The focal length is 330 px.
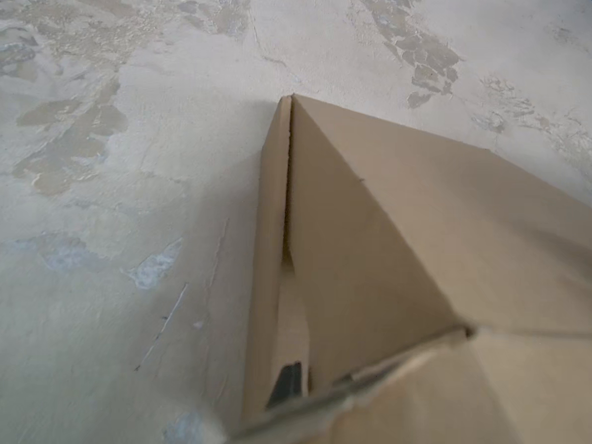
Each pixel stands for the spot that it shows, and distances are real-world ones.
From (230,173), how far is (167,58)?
85 millimetres

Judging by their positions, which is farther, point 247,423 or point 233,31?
point 233,31

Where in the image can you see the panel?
(424, 234)

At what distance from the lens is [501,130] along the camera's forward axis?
318mm

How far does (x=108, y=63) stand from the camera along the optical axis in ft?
0.662

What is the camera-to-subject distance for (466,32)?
1.194ft

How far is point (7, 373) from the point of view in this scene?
144 mm

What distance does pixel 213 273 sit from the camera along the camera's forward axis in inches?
7.18

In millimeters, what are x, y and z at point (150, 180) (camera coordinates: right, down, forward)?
(-79, -22, 187)

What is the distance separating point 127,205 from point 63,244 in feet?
0.104

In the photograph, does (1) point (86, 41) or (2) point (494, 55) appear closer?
(1) point (86, 41)

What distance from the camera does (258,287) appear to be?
17.6 cm

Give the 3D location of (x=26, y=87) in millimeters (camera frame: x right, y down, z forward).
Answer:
(-144, -68, 182)

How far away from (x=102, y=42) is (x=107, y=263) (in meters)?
0.131

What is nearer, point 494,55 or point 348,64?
point 348,64

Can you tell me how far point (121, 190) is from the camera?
18.0 centimetres

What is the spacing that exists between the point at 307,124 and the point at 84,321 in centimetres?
12.9

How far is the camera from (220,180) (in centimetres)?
20.1
